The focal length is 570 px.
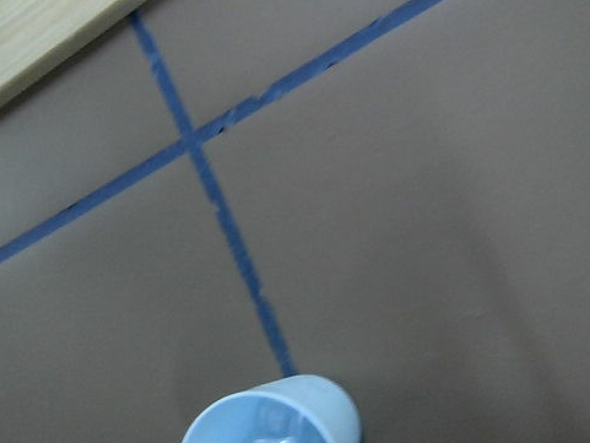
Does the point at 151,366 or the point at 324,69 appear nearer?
the point at 324,69

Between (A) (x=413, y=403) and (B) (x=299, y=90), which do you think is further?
(B) (x=299, y=90)

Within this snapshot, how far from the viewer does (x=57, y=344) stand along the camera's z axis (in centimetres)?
37.5

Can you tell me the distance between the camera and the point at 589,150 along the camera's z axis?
0.28 metres

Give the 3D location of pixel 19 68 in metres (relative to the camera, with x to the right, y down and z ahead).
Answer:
(-0.183, -0.102, 0.375)

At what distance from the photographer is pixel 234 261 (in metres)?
0.34

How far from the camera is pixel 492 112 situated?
299mm

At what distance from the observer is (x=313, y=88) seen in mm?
328

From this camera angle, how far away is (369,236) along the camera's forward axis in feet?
1.04

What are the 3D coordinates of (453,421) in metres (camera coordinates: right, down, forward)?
(0.083, 0.105, 0.300)

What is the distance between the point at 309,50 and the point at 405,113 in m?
0.07

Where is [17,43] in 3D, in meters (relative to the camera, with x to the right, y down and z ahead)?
(-0.185, -0.119, 0.376)

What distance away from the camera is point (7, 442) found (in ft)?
1.26

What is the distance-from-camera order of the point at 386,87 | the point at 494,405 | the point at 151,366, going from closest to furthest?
the point at 494,405
the point at 386,87
the point at 151,366

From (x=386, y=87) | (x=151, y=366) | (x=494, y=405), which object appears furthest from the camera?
(x=151, y=366)

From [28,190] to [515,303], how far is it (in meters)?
0.31

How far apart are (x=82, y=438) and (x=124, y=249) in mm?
123

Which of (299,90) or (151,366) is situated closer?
(299,90)

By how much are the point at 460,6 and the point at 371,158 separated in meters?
0.10

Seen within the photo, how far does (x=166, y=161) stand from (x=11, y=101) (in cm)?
12.9

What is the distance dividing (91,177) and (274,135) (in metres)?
0.13

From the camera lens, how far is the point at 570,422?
0.28 meters

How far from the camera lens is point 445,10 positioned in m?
0.31
